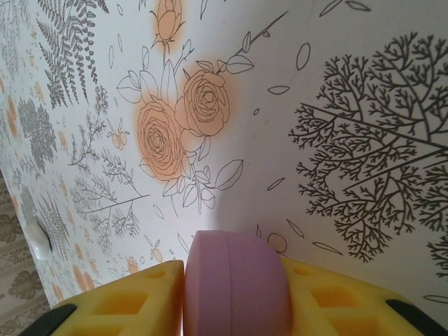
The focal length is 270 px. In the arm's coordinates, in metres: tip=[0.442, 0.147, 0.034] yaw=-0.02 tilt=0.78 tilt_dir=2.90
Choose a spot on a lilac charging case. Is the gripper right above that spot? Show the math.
Lilac charging case: pixel (234, 283)
Where the gripper would land: (265, 246)
Offset right in the picture: about 0.015 m (measured parallel to the ground, though from here the point appears left of the landing spot)
Offset up in the picture: about 0.011 m (measured parallel to the ground, though from here the point appears below the landing spot)
Picture right, in the arm's axes = (cos(yaw), sin(yaw)) = (cos(-0.02), sin(-0.02)) = (1.000, -0.020)
Picture up, in the arm's axes = (-sin(yaw), cos(yaw)) = (0.020, 1.000)
Move = offset right * picture right + offset up * picture up = 0.015 * (1.000, -0.020) + 0.011 * (0.020, 1.000) = (0.015, 0.011) m
Goal = tip + move = (0.442, 0.147) + (0.015, 0.011) = (0.457, 0.158) m
Distance to move = sqrt(0.015^2 + 0.011^2) = 0.019 m
Lined up (within 0.02 m)? 0.019 < 0.02, so yes
